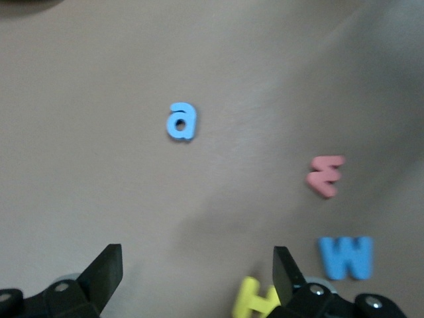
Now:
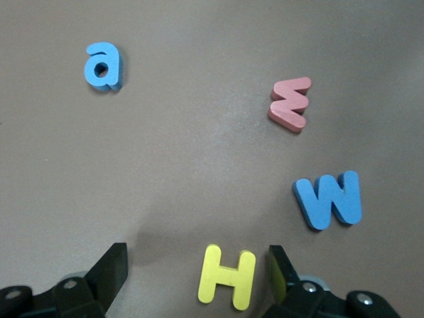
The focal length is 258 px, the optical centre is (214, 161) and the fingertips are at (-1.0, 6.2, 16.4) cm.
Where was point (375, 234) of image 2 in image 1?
[379, 290]
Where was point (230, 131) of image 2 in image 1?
[272, 188]
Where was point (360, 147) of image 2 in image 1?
[376, 218]
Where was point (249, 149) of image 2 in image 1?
[286, 205]
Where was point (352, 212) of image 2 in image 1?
[363, 270]
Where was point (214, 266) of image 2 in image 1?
[248, 294]
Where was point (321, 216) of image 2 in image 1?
[337, 269]
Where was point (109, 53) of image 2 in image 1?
[188, 113]
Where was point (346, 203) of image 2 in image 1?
[359, 261]
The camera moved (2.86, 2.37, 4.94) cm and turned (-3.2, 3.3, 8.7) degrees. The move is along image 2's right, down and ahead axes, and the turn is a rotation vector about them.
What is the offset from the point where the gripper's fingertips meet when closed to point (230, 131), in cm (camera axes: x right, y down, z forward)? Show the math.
Match in image 1: (272, 188)
Lens distortion: small
Corrected for the turn = (272, 188) rotated by (3.2, -3.3, -8.7) degrees = (259, 166)
Parallax in y = 166 − 131 = 35 px
Pixels from centre = 166 − 161 = 5 px
Depth = (focal length × move down − pixels from centre × move ahead) ÷ parallax = (258 × 2.37 − 5 × 4.94) ÷ 35 = (611.46 − 24.7) ÷ 35 = 586.76 ÷ 35 = 16.8 cm
Right of the camera = (x − centre x) × depth ÷ focal length = (230 − 214) × 16.8 ÷ 258 = 1.0 cm
Down from the camera = (y − centre y) × depth ÷ focal length = (131 − 161) × 16.8 ÷ 258 = -2.0 cm
Offset = (right, down, depth) − fingertips = (1.0, -2.0, 16.8) − (-1.0, 6.2, 16.4) = (2.0, -8.2, 0.4) cm
Between the fingers? no
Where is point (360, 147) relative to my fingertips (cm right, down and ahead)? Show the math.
Match in image 1: (376, 218)
Lens distortion: small
Corrected for the turn = (376, 218) rotated by (3.2, -3.3, -8.7) degrees = (360, 179)
Parallax in y = 179 − 147 = 32 px
Pixels from centre = 179 − 161 = 18 px
Depth = (focal length × move down − pixels from centre × move ahead) ÷ parallax = (258 × 2.37 − 18 × 4.94) ÷ 32 = (611.46 − 88.92) ÷ 32 = 522.54 ÷ 32 = 16.3 cm
Right of the camera ≈ 9.4 cm
Down from the camera ≈ -0.9 cm
Offset = (right, down, depth) − fingertips = (9.4, -0.9, 16.3) − (-1.0, 6.2, 16.4) = (10.4, -7.1, -0.1) cm
Between the fingers? no
